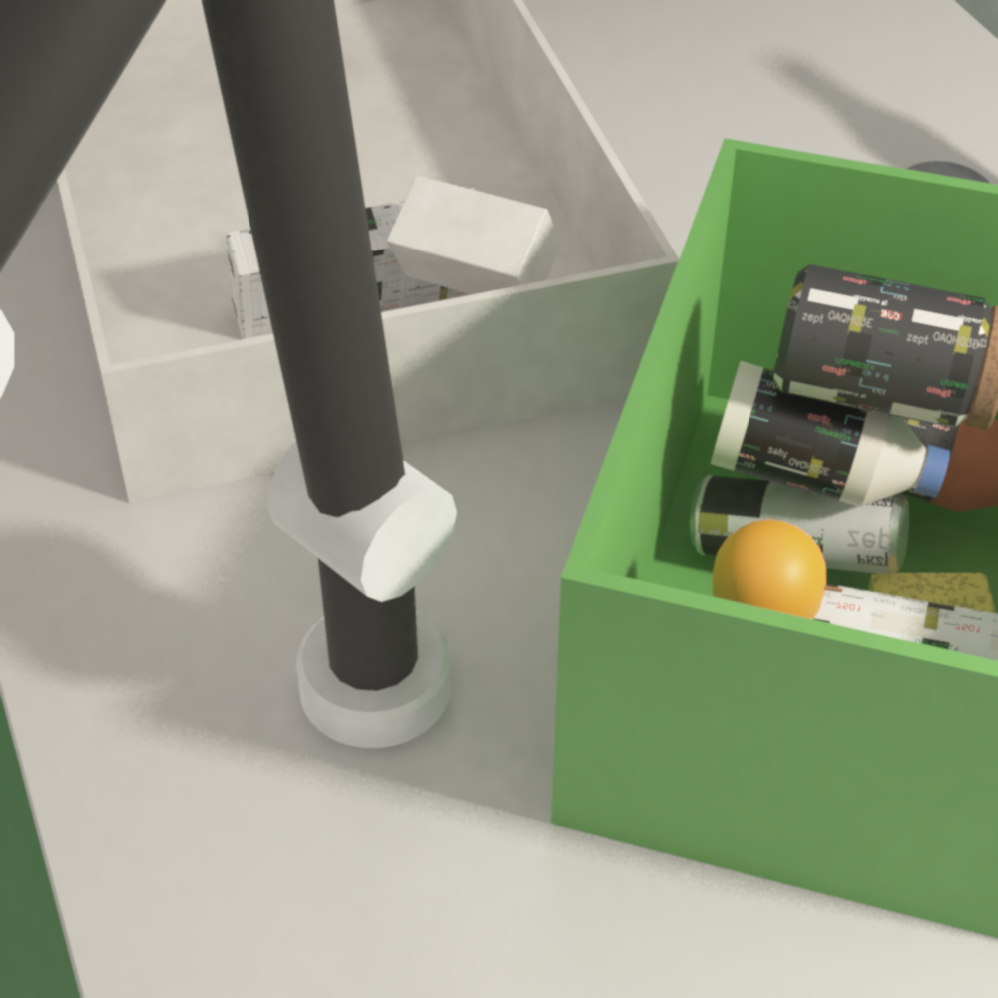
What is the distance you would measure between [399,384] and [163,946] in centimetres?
42.3

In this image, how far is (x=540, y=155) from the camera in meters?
1.48

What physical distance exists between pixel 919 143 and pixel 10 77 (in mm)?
1041

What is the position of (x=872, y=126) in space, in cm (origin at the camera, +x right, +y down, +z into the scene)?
(32.8, -32.7, 154.6)

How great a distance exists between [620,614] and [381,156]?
72.8 cm

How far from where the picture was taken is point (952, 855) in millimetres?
949

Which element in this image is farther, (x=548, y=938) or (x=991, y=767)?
(x=548, y=938)

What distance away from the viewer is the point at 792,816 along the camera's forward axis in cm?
96.7

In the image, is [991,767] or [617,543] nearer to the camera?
[991,767]

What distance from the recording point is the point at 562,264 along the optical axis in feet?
4.61

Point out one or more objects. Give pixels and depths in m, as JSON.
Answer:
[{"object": "box", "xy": [472, 239], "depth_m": 1.224}, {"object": "can", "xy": [819, 516], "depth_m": 1.115}]

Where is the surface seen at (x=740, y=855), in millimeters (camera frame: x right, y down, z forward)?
(138, 204, 1008)

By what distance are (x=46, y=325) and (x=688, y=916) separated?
0.69 metres

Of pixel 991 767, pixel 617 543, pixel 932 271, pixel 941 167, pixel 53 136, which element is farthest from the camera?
pixel 941 167

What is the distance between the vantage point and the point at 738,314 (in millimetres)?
1237

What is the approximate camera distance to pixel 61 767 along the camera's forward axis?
1.07m

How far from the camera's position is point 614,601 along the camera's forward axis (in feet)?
2.90

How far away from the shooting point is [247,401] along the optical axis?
1.19m
